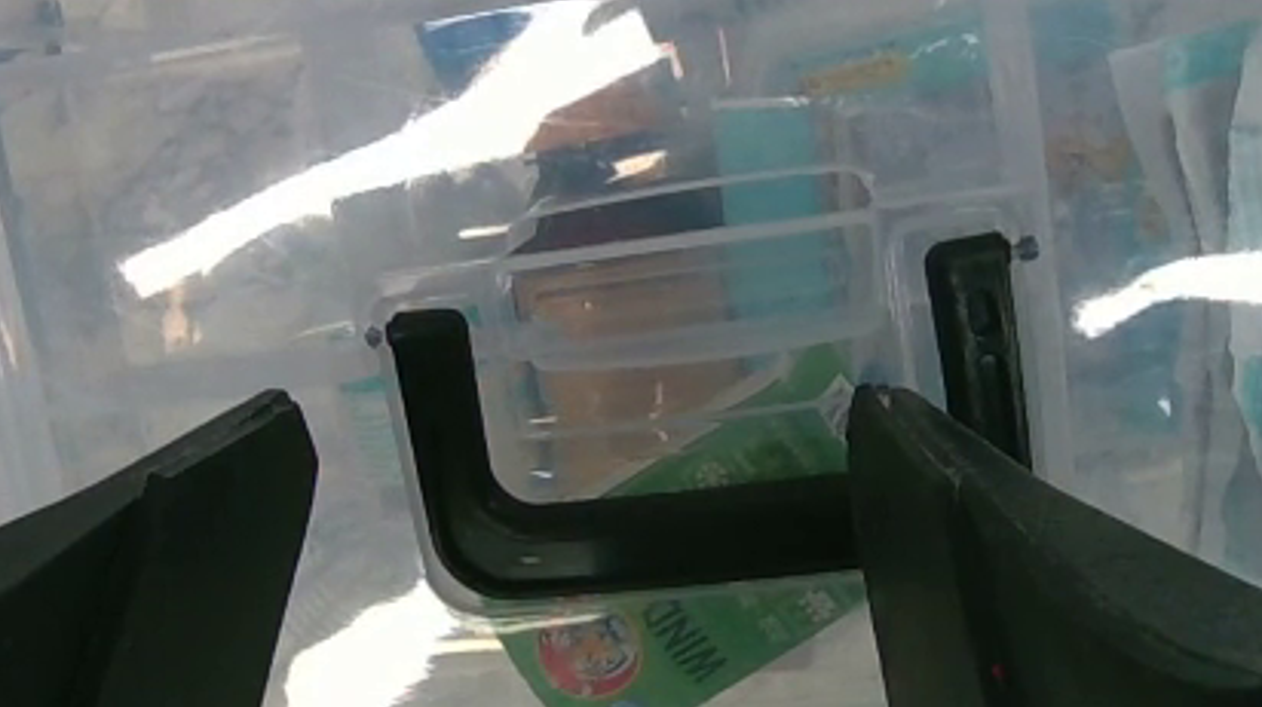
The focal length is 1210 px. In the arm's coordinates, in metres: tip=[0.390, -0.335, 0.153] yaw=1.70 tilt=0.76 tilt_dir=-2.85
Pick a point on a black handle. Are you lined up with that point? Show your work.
Black handle: pixel (657, 540)
Where the gripper would land, going straight down: (590, 396)
Gap right in the image: about 0.009 m
Gap up in the image: about -0.018 m
Image right, in the arm's axes = (cos(yaw), sin(yaw)) = (cos(1.70), sin(1.70)) = (-0.129, 0.992)
Image up, in the arm's axes = (-sin(yaw), cos(yaw)) = (-0.992, -0.129)
Move = gap right * image right + gap up * image up = 0.009 * (-0.129, 0.992) + (-0.018) * (-0.992, -0.129) = (0.017, 0.011) m
Target = tip + move = (0.390, -0.335) + (0.017, 0.011) = (0.407, -0.324) m
Length of the move = sqrt(0.017^2 + 0.011^2) = 0.02025 m
Lined up (within 0.02 m)? 0.02025 >= 0.02, so no
